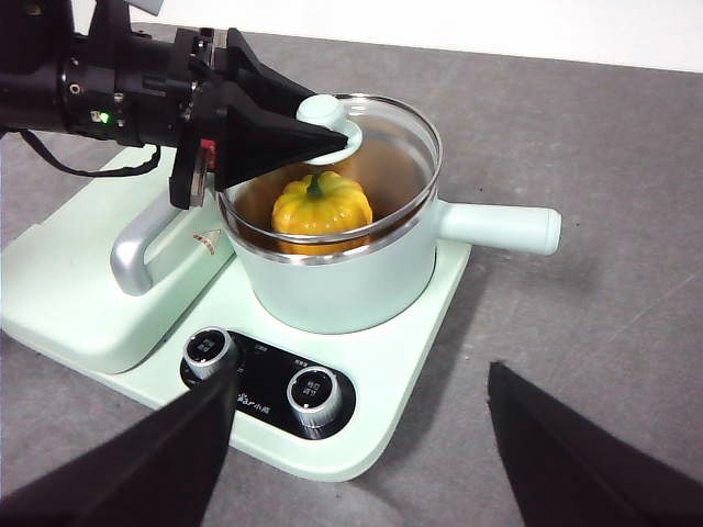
At what distance from the camera does the grey counter at (x=593, y=328) appear (m)? No need to be exact.
=> 0.40 meters
The spot at pixel (x=579, y=124) is how far from the camera (m)? No need to be exact.
=> 0.58 meters
What's the depth to the pumpkin at (x=321, y=212) (m)? No need to be exact.
=> 0.38 meters
Is the spot at pixel (x=225, y=429) nearer to the camera than the spot at pixel (x=412, y=188), or the other way round?
=> The spot at pixel (x=225, y=429)
What distance is the spot at pixel (x=553, y=92) from the camera at (m)? No need to be exact.
=> 0.63 meters
Could you work out the distance between the spot at pixel (x=502, y=321) and the grey counter at (x=593, y=328) (m)? No need to be exact.
=> 0.07 meters
depth from camera for the spot at pixel (x=655, y=505)
Report lengths in m. No need to be exact.
=> 0.07 meters
